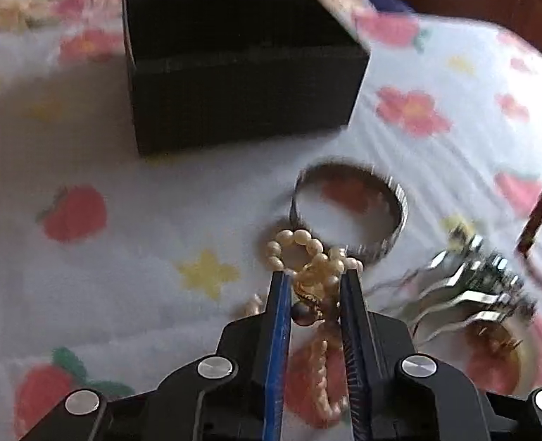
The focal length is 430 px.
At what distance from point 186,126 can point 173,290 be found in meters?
0.086

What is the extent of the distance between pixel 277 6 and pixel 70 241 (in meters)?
0.223

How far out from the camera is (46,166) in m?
0.212

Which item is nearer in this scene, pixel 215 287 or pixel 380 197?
pixel 215 287

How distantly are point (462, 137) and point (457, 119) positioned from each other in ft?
0.070

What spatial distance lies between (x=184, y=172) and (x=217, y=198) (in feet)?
0.080

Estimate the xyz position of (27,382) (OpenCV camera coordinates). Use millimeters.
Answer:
(-96, 65, 142)

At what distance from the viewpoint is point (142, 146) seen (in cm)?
21.8

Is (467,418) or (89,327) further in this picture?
(89,327)

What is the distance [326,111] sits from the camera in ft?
0.796

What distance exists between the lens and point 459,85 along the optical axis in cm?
32.3

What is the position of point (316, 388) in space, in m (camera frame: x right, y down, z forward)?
(0.016, 0.064, 0.155)

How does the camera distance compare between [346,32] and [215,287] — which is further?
[346,32]

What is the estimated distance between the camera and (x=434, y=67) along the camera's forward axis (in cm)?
33.6

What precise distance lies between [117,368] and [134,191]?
3.56 inches

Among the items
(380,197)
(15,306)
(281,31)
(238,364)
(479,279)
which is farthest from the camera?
(281,31)

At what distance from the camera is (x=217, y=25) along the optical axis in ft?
0.974

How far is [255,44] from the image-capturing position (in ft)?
1.020

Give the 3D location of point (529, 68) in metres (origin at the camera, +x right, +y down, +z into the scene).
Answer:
(0.271, -0.156, 0.377)

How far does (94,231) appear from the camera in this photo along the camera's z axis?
192mm

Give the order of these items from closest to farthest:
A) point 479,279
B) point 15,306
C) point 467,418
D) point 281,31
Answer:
point 467,418 < point 15,306 < point 479,279 < point 281,31

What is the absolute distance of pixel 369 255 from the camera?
7.68 inches

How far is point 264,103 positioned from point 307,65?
0.099 ft
